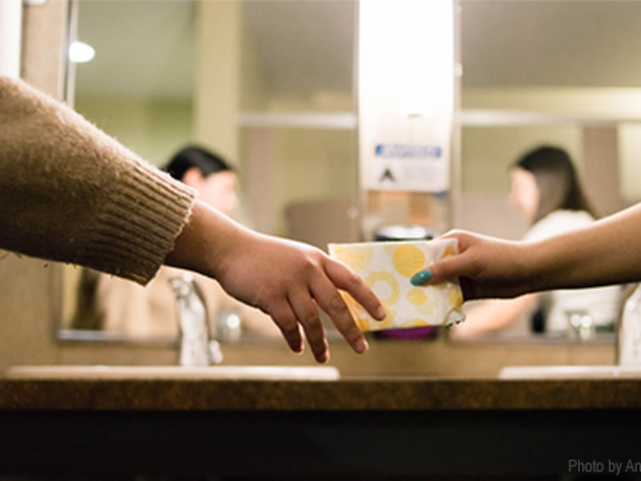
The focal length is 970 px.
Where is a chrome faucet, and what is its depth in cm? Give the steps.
Pixel: (194, 325)
Endpoints: (182, 275), (203, 365)
Apparent size = √((203 - 182)² + (365 - 275)²) = 92 px
True size ≈ 12.9 cm
Distance from the camera = focal length × true size / apparent size = 970 × 12.9 / 92 = 136.0 cm
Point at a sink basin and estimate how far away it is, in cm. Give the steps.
Pixel: (176, 372)
Endpoints: (8, 372), (337, 374)
Apparent size = √((337 - 8)² + (374 - 372)²) = 329 px
True size ≈ 42.6 cm
Distance from the camera = focal length × true size / apparent size = 970 × 42.6 / 329 = 125.6 cm
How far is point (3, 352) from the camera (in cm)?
147.7
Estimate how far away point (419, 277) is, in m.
0.877
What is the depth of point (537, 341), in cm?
149.6
